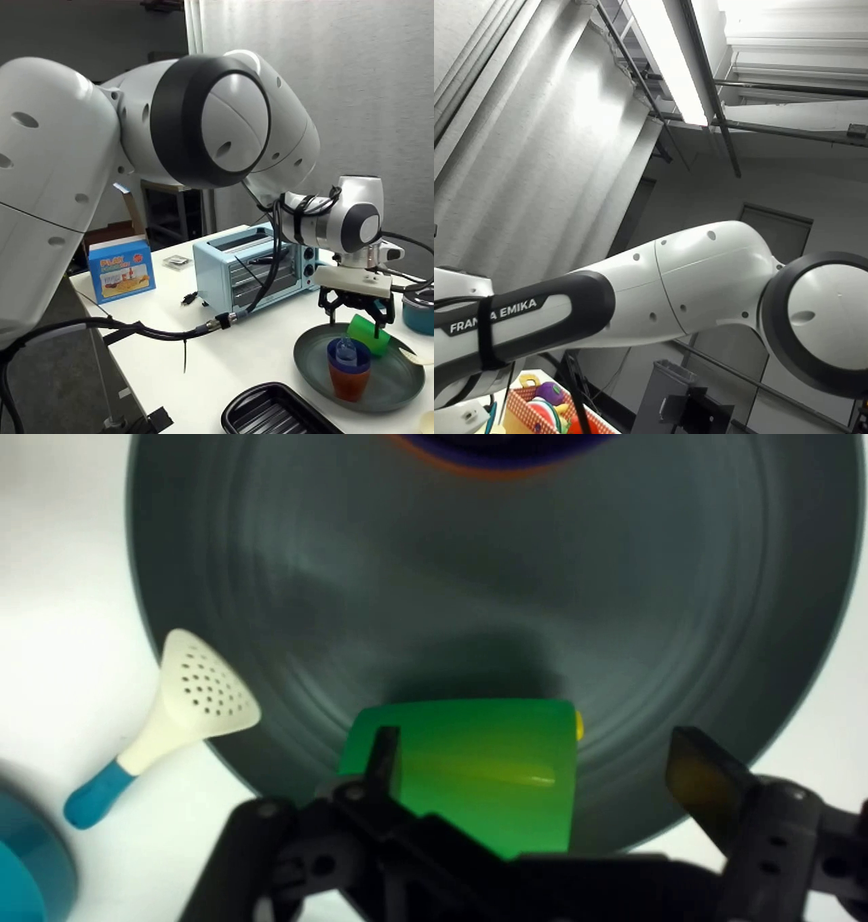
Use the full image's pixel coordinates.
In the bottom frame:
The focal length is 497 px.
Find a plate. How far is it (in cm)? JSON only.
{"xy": [441, 570], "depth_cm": 20.6}
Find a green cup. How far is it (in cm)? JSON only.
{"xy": [467, 759], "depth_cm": 17.1}
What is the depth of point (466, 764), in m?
0.17
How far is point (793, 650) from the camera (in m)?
0.19
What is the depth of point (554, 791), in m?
0.17
